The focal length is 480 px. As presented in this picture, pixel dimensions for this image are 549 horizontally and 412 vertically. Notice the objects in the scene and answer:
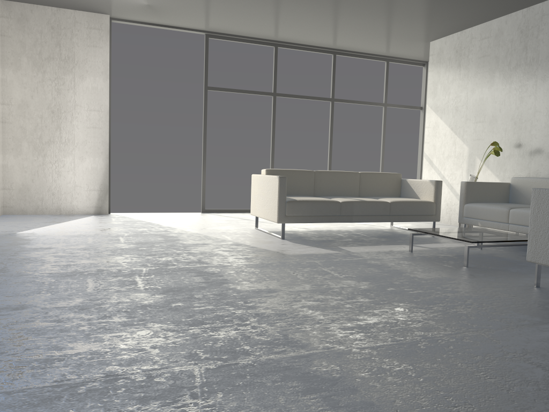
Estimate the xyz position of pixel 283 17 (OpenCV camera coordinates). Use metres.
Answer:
(0.11, -2.30, 5.82)

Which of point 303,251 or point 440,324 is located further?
point 303,251

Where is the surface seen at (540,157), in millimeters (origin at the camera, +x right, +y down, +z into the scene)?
(2815, -513, 5028)

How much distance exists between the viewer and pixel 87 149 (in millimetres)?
5966

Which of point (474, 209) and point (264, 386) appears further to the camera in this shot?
point (474, 209)

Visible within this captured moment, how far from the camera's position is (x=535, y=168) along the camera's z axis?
5.09 metres

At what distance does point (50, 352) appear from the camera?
1641 mm

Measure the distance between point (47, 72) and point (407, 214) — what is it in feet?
14.8

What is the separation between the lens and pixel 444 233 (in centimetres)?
380

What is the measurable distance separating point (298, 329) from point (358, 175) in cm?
362

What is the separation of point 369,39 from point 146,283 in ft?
17.3

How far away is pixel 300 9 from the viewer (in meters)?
5.49

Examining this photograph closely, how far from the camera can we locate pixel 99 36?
233 inches

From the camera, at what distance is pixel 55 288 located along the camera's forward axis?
2.46 metres

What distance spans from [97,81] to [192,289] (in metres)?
4.34

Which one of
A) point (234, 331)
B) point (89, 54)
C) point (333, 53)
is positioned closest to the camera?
point (234, 331)

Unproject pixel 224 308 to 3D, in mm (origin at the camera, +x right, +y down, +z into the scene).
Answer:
(-231, 478, 2212)

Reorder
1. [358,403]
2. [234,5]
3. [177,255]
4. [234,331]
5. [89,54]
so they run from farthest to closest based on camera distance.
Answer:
[89,54] > [234,5] > [177,255] > [234,331] > [358,403]

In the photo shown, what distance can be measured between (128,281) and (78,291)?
298 mm

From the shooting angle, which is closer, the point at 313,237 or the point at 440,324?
the point at 440,324

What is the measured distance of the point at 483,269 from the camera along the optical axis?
3.36m

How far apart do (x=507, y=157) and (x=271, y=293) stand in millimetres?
4091

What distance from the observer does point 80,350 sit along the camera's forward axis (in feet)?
5.46
